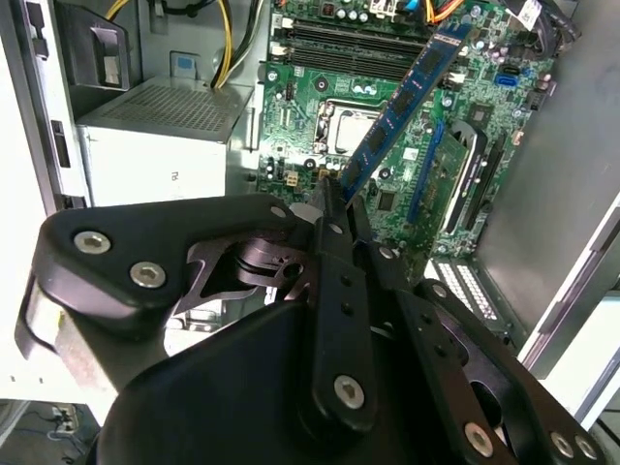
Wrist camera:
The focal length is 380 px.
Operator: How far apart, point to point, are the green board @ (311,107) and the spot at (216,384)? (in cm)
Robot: 31.2 cm
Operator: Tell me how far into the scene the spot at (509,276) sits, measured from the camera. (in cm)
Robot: 36.1 cm
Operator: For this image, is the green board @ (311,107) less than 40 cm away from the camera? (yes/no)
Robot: Yes
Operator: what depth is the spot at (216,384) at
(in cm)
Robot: 6.3 cm
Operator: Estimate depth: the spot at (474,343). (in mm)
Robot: 102 mm
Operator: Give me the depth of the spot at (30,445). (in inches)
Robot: 79.8 in
